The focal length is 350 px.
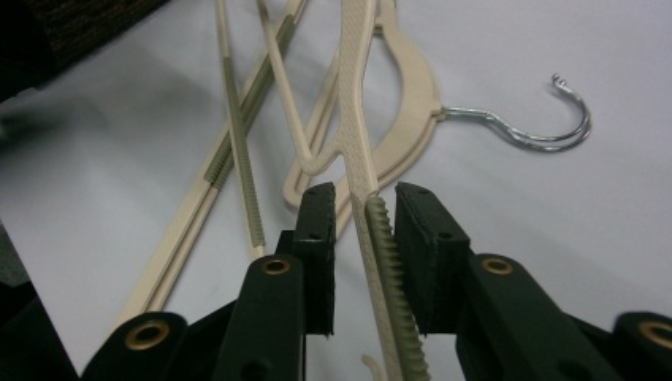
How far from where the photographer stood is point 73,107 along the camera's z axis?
0.877 feet

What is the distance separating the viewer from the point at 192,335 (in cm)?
6.1

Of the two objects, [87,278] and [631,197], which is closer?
[631,197]

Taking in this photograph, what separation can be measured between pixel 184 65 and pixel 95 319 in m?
0.19

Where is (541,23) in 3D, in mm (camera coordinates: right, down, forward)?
(139, -113, 231)

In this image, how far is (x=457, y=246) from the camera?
7.2 cm

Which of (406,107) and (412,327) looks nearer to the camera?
(412,327)

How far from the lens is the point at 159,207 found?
0.21m

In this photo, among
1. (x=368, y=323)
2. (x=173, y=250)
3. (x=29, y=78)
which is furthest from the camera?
(x=29, y=78)

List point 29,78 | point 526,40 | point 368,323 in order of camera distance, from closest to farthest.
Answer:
1. point 368,323
2. point 526,40
3. point 29,78

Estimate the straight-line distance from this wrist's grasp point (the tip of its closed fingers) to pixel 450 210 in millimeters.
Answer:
82

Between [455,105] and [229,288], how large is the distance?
0.545 feet

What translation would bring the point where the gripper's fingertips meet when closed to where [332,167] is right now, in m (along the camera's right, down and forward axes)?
(-0.011, -0.020, 0.089)

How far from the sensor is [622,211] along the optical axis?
163 millimetres

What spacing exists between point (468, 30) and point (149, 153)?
0.23 metres

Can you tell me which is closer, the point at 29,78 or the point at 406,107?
the point at 406,107

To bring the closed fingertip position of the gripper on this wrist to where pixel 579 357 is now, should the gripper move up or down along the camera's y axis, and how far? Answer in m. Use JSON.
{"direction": "down", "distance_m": 0.017}

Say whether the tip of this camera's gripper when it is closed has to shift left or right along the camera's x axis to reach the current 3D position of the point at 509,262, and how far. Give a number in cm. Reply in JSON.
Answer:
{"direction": "right", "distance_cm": 2.8}

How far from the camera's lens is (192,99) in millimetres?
250

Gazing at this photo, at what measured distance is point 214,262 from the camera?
0.18 metres

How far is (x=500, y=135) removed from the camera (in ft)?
0.64

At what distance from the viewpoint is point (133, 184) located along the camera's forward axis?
21.9 centimetres

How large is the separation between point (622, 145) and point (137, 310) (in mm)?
266

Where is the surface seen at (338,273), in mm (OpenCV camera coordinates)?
(1, 41, 170)

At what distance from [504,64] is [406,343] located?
0.675 feet

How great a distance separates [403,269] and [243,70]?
21.8 cm

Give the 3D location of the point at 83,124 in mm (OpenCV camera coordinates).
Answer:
(-188, -49, 255)
